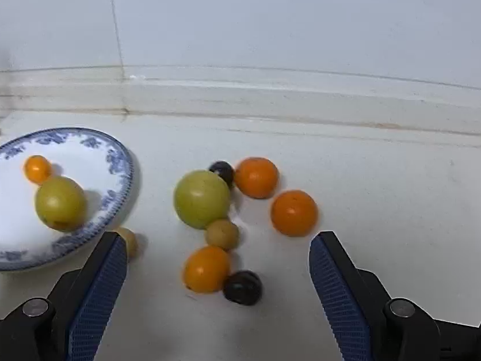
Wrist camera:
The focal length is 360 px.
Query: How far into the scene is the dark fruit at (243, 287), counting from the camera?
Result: About 23.1 centimeters from the camera.
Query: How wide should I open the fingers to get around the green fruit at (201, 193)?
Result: 4.8 centimeters or so.
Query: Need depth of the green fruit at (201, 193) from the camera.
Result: It's about 28.7 centimeters away.
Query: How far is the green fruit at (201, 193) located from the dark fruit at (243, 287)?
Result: I'd say 8.7 centimeters.
